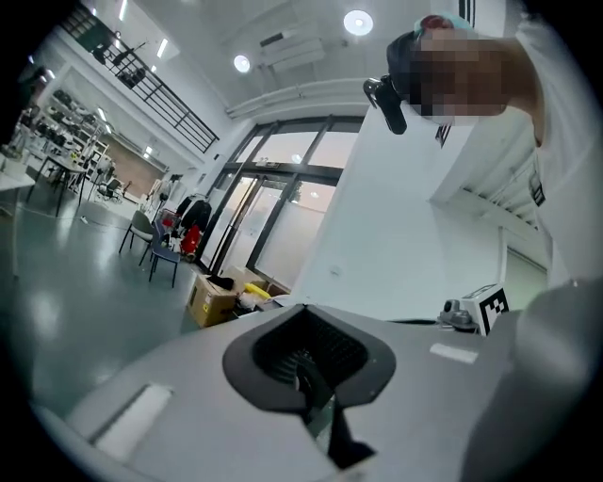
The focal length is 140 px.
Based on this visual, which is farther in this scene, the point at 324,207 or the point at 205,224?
the point at 205,224

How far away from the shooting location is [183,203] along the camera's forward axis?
8.843ft

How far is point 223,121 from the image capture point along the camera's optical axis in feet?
11.81

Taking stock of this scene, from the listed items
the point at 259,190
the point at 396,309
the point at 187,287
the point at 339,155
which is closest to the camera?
the point at 396,309

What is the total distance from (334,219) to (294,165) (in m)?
1.49

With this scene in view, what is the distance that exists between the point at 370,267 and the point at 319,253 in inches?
22.44

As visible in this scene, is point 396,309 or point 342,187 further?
point 342,187

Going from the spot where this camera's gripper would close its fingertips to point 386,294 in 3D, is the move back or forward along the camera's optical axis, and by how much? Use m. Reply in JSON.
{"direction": "forward", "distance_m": 1.112}

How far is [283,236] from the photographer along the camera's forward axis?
221.1cm

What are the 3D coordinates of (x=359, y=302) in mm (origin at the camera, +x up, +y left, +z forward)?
(-653, -567, 1294)

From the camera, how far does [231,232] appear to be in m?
2.58

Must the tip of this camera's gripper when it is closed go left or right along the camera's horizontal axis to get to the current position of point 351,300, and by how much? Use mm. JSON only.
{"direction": "right", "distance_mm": 489}

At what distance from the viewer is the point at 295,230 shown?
2.17 m

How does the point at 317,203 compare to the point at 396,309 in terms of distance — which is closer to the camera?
the point at 396,309

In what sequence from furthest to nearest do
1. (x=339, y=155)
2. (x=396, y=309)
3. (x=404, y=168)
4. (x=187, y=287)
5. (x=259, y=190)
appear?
(x=259, y=190)
(x=339, y=155)
(x=187, y=287)
(x=404, y=168)
(x=396, y=309)

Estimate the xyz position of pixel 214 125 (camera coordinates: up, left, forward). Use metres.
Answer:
(3.588, 2.822, 3.408)

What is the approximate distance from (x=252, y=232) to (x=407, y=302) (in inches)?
94.77

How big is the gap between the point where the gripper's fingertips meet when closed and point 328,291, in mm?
1450

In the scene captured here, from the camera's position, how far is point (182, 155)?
9.901 feet

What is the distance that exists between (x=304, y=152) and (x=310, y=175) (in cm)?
75.1

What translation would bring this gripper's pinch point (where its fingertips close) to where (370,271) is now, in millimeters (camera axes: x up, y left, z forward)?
(-295, -685, 1238)

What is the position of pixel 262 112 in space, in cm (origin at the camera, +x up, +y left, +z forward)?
(366.1, 117.4, 327.6)

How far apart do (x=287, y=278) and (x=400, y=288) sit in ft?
4.67

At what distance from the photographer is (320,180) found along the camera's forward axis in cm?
226.2

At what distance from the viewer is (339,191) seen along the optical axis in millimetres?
1746

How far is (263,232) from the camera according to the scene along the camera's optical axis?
2295 mm

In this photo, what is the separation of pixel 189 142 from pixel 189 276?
3.75m
